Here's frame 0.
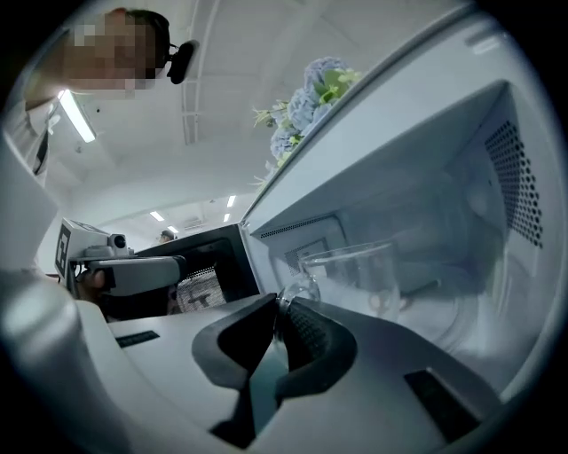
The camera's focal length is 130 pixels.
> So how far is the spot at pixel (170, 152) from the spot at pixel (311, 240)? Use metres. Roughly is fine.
3.3 m
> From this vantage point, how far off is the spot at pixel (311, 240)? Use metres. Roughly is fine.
0.3 m
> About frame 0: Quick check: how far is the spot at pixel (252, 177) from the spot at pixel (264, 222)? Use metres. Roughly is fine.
2.9 m
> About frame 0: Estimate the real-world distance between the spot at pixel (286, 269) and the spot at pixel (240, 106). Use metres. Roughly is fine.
3.0 m
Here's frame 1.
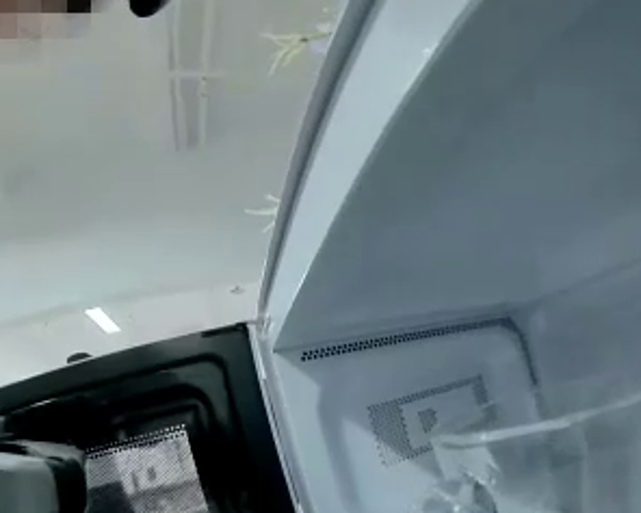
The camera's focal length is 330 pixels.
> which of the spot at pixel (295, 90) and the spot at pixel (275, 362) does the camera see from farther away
The spot at pixel (295, 90)
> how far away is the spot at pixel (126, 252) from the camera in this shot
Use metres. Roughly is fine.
2.7 m
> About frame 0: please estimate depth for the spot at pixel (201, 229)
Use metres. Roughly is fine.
6.5 m
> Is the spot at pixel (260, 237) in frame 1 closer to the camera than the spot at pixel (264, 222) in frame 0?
No
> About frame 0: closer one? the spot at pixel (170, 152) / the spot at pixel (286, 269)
The spot at pixel (286, 269)
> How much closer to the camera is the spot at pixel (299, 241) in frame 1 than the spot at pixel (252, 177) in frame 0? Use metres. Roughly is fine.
2.7 m
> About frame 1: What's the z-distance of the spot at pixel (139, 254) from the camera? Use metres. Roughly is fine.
2.7 m
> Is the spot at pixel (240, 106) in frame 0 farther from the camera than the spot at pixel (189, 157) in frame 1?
No
